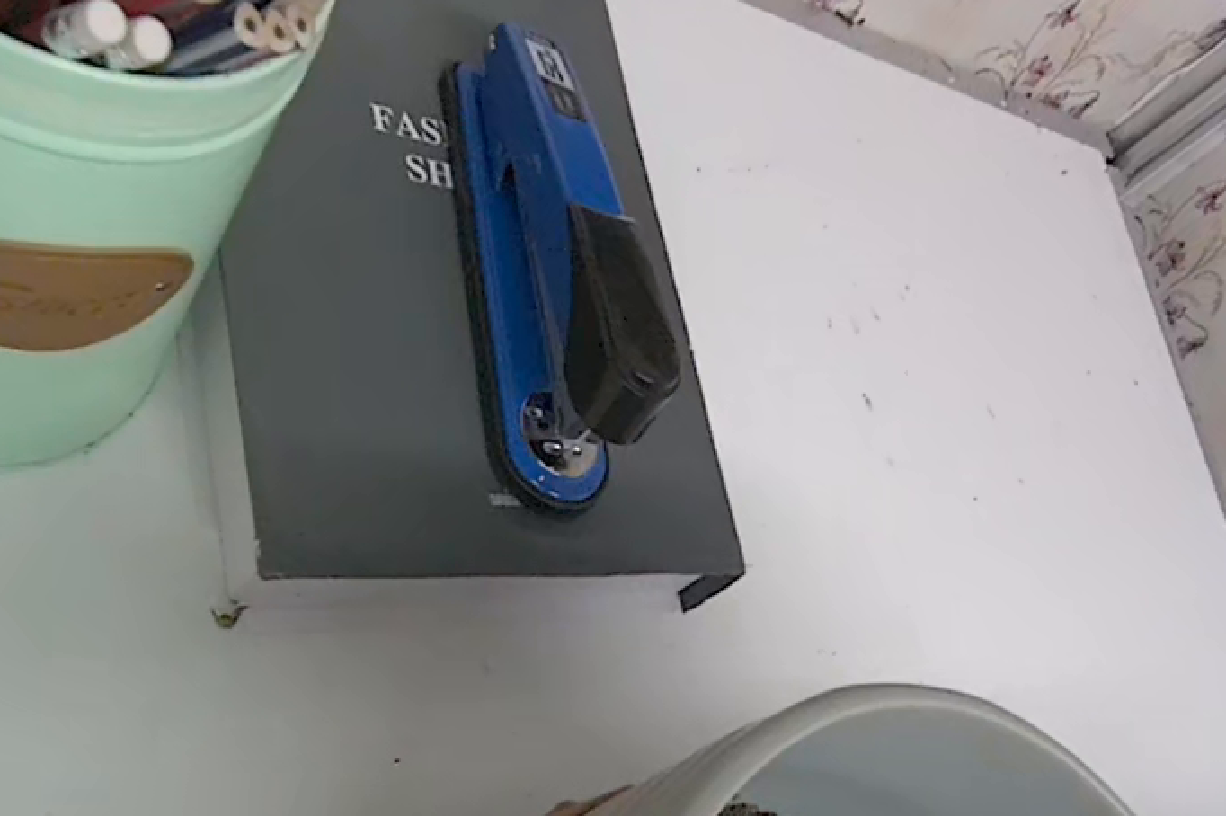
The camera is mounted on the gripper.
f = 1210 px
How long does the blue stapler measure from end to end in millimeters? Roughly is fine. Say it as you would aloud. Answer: one hundred forty-three millimetres
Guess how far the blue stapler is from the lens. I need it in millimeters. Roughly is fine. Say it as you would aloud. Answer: three hundred sixty-three millimetres
